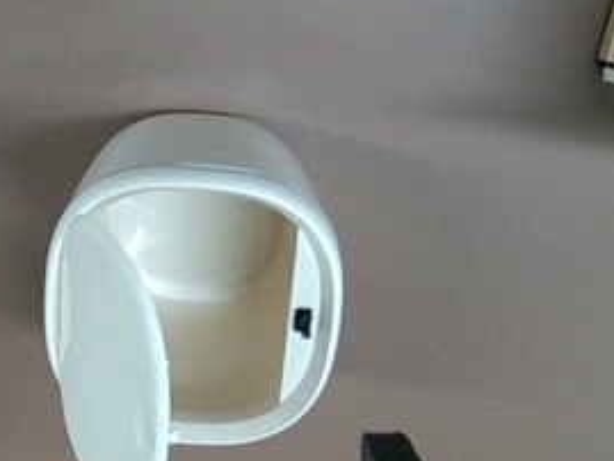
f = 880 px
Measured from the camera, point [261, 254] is 21in away.
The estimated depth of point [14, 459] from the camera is 23in.
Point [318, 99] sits 20in from the camera.
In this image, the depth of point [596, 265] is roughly 22in.
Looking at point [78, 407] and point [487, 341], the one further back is point [487, 341].
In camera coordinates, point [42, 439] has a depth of 22in.
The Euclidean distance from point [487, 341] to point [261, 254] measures 6in.
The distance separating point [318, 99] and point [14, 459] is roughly 12in.
